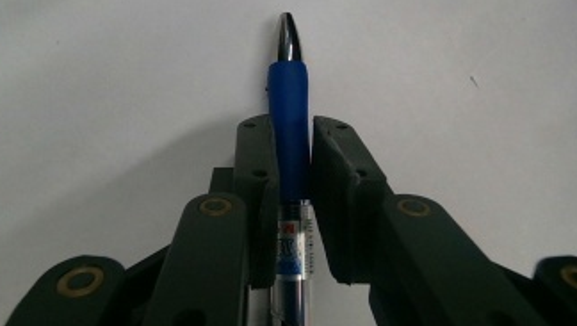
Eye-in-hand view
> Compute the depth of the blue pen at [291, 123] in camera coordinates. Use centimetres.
9.5
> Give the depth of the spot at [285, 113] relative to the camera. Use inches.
3.8
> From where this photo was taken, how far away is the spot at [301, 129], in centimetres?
9.6
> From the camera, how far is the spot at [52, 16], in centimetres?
9.1
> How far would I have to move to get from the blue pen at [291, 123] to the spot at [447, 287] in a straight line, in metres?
0.052
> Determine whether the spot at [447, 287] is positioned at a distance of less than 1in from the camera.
no
